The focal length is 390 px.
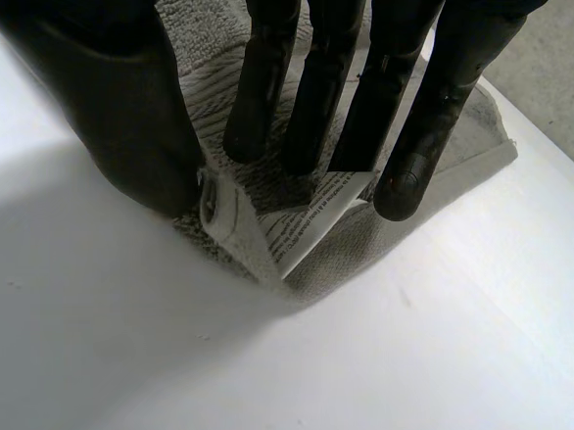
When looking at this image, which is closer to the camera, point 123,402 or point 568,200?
point 123,402

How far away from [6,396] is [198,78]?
130 mm

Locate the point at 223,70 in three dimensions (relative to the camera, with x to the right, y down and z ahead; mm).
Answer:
(-28, -64, 168)

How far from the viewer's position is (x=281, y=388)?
121mm

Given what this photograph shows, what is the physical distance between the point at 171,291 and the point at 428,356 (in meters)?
0.107

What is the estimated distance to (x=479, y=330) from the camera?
0.185m

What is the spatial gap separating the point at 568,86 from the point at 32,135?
710 mm

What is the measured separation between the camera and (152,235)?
0.125m

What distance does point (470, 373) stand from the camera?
0.544 ft

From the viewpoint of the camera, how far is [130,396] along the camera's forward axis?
0.102 meters

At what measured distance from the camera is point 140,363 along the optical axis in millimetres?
106

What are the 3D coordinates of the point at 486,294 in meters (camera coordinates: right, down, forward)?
(0.105, 0.042, 0.205)

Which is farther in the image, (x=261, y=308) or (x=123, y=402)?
(x=261, y=308)

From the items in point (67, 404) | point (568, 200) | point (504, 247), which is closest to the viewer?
point (67, 404)

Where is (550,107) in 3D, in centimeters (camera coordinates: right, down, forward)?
(41.3, -16.9, 60.9)

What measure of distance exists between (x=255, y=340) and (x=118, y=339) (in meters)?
0.042

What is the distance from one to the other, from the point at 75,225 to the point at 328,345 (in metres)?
0.092

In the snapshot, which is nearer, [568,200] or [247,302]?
[247,302]

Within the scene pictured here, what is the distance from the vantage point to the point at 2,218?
0.349 ft

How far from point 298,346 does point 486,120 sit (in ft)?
1.071

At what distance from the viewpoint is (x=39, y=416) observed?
0.091m

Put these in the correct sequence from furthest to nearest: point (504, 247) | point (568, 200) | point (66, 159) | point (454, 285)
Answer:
point (568, 200) → point (504, 247) → point (454, 285) → point (66, 159)

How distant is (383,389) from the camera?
5.48 inches
